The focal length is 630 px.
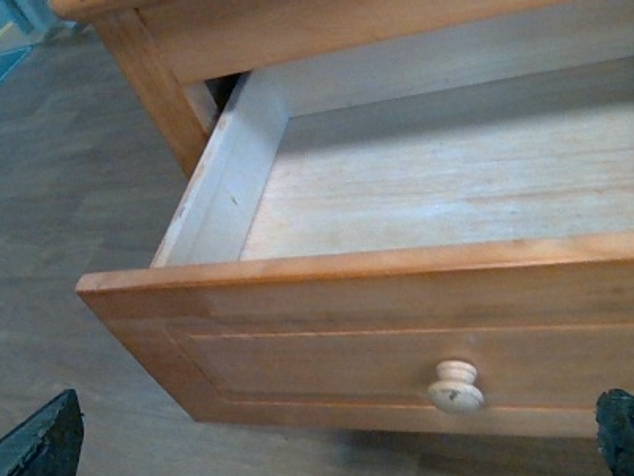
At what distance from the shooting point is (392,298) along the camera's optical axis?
0.271 meters

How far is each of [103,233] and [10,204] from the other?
0.332 m

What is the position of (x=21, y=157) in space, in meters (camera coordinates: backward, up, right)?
(-1.412, 0.186, -0.680)

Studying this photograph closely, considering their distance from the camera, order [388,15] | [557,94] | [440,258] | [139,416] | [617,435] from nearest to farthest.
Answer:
1. [617,435]
2. [440,258]
3. [388,15]
4. [557,94]
5. [139,416]

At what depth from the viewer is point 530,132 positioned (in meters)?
0.449

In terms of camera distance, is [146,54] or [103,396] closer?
[146,54]

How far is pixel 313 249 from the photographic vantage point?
0.439m

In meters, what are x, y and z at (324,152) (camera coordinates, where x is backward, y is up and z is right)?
(-0.509, 0.068, 0.006)

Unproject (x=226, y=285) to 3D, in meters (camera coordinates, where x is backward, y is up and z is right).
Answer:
(-0.289, -0.022, -0.042)

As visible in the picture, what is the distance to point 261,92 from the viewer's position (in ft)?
1.658

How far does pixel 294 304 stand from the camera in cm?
28.9

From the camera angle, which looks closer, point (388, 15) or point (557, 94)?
point (388, 15)

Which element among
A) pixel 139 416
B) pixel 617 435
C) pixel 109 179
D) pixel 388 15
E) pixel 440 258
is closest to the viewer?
pixel 617 435

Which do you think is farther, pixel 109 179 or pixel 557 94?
pixel 109 179

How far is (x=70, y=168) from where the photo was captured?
1294 millimetres

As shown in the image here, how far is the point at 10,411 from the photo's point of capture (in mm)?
861

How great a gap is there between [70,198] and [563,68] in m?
0.984

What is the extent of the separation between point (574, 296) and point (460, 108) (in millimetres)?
270

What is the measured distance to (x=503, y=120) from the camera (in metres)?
0.466

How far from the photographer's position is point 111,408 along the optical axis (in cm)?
80.2

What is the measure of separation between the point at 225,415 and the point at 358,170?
206 millimetres

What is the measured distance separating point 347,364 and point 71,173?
110.6cm
